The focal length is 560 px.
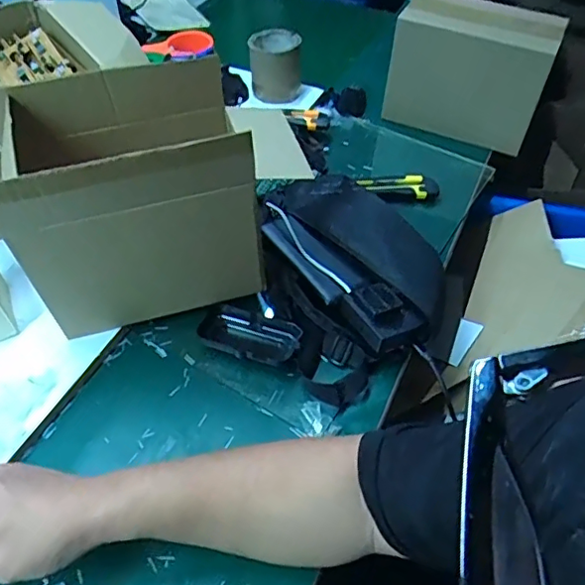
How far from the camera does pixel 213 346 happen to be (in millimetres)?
601

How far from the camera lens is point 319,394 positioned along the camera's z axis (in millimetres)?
571

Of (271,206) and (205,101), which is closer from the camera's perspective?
(205,101)

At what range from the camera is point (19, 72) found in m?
0.687

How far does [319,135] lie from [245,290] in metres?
0.343

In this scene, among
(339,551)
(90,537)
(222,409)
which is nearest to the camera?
(90,537)

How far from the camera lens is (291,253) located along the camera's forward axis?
0.679m

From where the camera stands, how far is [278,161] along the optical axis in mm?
554

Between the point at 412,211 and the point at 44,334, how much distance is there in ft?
1.682

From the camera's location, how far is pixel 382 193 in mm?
804

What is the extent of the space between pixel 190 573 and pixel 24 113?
1.425 ft

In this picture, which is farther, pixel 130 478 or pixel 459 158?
pixel 459 158

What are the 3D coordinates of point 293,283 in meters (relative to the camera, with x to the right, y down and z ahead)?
(0.002, -0.010, 0.621)

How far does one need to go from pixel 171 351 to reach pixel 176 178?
0.664 feet

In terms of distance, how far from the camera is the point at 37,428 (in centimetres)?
54.4

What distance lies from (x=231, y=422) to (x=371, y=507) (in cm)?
18.1

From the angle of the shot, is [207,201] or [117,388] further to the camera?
[117,388]

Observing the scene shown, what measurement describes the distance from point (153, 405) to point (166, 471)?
135 mm

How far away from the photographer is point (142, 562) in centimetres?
47.9

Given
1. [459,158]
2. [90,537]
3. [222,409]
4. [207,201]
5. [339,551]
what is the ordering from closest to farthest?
[90,537], [339,551], [207,201], [222,409], [459,158]

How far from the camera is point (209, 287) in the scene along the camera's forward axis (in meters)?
0.607

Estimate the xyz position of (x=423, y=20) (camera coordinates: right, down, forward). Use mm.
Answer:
(204, -423, 874)

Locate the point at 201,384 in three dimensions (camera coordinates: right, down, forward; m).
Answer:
(-0.096, 0.097, 0.592)
